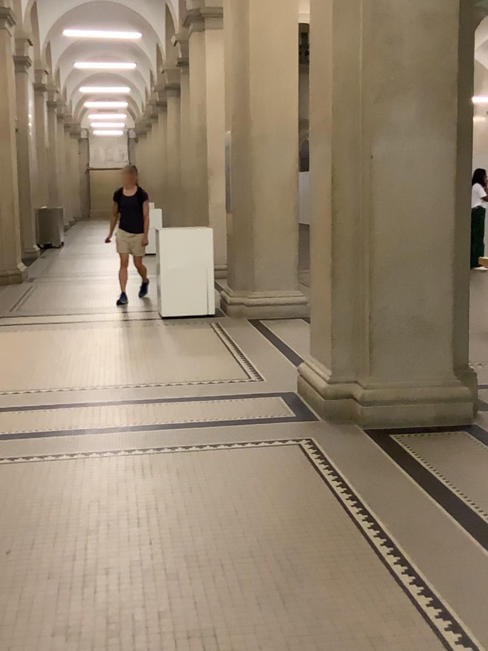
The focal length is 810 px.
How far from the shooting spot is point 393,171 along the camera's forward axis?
478 cm

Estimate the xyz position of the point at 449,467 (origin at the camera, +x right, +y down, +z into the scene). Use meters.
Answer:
(1.05, 0.72, 4.22)

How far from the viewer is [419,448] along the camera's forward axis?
178 inches

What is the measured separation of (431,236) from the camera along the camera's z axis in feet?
16.0

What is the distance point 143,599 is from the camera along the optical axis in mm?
2918

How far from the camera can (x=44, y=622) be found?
2766 mm

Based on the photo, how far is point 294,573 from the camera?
3.12 m

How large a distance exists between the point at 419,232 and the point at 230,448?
1713 millimetres

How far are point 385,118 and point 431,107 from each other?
0.93 feet

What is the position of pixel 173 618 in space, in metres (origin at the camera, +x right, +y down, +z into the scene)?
(-0.24, 0.99, 2.80)

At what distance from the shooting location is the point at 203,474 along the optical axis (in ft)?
13.6

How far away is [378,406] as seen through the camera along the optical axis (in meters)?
4.91

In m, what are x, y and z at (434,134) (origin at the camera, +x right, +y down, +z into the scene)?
(1.14, -1.14, 4.79)

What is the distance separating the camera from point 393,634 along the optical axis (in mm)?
2712

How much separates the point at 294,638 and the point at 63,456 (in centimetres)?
208
